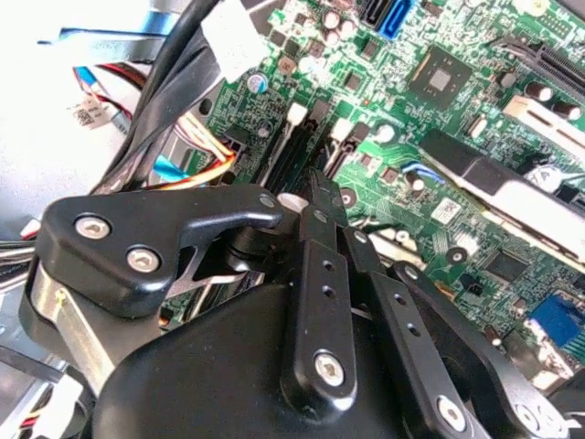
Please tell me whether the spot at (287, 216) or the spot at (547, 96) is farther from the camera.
The spot at (547, 96).
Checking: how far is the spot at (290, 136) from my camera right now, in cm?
16.4 cm.
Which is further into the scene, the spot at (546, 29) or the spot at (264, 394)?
The spot at (546, 29).
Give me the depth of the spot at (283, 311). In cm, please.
8.3 cm.
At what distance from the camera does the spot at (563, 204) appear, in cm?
11.8 cm.
